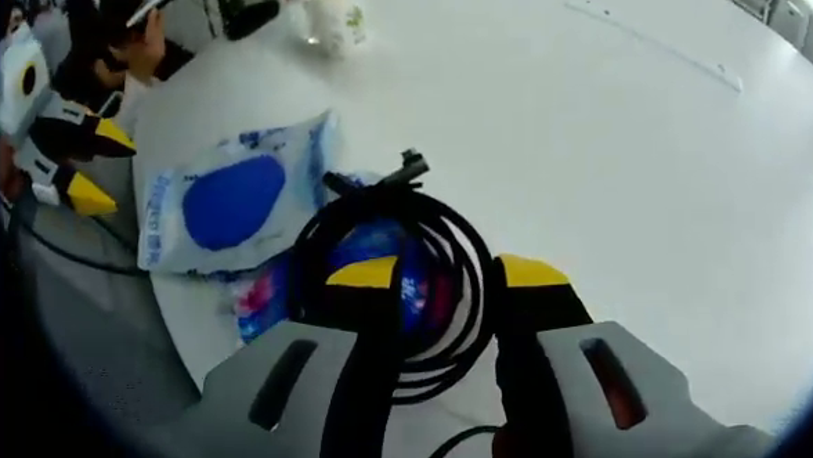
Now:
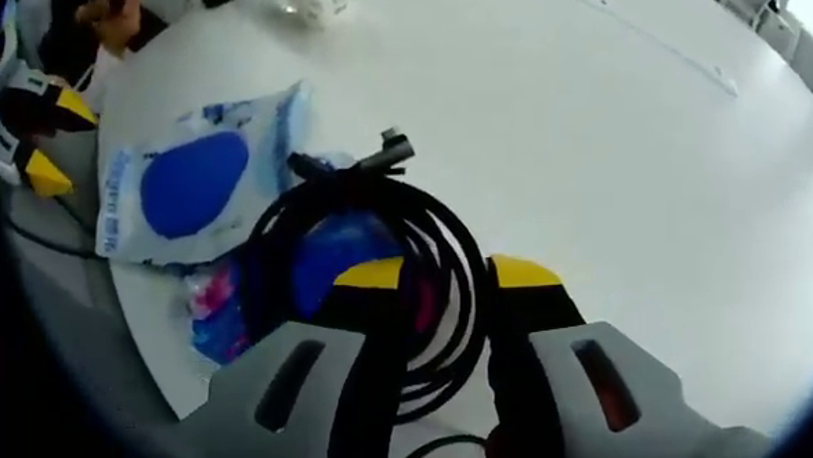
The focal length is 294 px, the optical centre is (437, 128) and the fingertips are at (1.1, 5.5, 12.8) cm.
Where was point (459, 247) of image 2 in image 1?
[472, 248]
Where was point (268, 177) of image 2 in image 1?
[306, 194]
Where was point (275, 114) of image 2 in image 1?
[308, 138]
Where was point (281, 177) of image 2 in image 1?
[317, 194]
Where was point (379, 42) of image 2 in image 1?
[395, 67]
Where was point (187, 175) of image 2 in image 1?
[227, 194]
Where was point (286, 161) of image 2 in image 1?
[322, 179]
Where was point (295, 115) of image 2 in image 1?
[326, 140]
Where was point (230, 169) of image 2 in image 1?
[268, 188]
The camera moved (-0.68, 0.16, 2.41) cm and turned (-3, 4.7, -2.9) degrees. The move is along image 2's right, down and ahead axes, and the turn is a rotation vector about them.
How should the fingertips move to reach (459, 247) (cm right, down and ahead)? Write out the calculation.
Match in image 1: (472, 248)
Lens distortion: small
Corrected for the turn = (472, 248) rotated by (3, -4.7, 2.9) degrees = (442, 231)
Shift in x = 442 − 459 = -17 px
Pixels from centre = 442 − 437 = 5 px
Depth = (focal length × move right − pixels from centre × move ahead) ÷ shift = (294 × (-0.68) − 5 × 2.41) ÷ (-17) = (-199.92 − 12.05) ÷ (-17) = -211.97 ÷ (-17) = 12.5 cm
Right of the camera ≈ 1.0 cm
Down from the camera ≈ 5.4 cm
Offset = (right, down, depth) − fingertips = (1.0, 5.4, 12.5) − (1.1, 5.5, 12.8) = (-0.1, -0.1, -0.3) cm
Would closing now pinch that exact spot? yes
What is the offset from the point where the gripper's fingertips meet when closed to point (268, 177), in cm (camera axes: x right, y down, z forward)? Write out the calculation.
Match in image 1: (306, 194)
Lens distortion: too large to triangulate
Depth ≈ 14.1 cm
Right of the camera ≈ -9.3 cm
Down from the camera ≈ 2.7 cm
Offset = (right, down, depth) − fingertips = (-9.3, 2.7, 14.1) − (1.1, 5.5, 12.8) = (-10.4, -2.8, 1.3) cm
Would closing now pinch that exact spot? no
